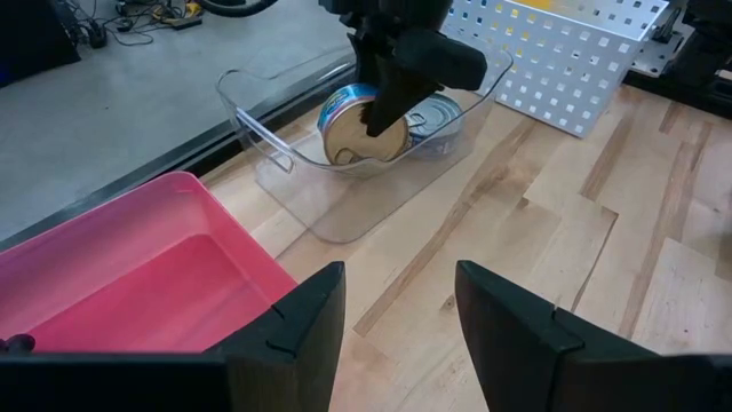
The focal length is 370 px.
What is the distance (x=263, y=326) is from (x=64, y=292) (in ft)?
1.023

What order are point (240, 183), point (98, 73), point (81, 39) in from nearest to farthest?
point (240, 183)
point (98, 73)
point (81, 39)

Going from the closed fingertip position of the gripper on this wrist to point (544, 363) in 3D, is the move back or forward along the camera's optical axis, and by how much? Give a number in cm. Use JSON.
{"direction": "back", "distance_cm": 4.7}

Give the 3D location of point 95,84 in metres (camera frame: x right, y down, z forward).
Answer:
(-1.503, -0.689, 2.011)

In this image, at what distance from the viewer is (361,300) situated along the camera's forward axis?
0.991ft

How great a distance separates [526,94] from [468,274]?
43.7cm

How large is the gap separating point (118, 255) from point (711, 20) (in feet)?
2.273

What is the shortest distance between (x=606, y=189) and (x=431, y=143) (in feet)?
0.649

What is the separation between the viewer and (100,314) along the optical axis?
28.5 centimetres

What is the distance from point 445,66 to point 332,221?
172 millimetres

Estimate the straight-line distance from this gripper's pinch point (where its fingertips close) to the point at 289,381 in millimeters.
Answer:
59

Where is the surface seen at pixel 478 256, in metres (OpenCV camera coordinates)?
(0.099, 0.043, 0.335)

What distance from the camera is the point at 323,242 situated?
1.111ft

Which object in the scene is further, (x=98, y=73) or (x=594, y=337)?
(x=98, y=73)

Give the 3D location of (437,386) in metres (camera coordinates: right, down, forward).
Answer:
(0.048, 0.125, 0.261)

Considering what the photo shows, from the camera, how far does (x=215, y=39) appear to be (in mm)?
2405

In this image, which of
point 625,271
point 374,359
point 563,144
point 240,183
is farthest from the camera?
point 563,144

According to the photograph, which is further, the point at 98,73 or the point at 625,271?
the point at 98,73

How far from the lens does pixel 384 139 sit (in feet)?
1.161

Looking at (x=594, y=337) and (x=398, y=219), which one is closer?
(x=594, y=337)

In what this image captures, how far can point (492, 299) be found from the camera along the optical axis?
0.081 metres

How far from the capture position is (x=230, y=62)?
87.93 inches

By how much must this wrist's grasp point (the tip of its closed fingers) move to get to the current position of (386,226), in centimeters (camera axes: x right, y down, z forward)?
(0.6, -0.3, 24.4)

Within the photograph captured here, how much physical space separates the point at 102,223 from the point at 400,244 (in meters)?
0.240

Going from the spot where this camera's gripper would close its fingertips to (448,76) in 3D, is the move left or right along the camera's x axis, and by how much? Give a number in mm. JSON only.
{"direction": "right", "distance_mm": 46}

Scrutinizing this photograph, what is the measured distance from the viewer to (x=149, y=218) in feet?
0.992

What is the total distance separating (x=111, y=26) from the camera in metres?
2.453
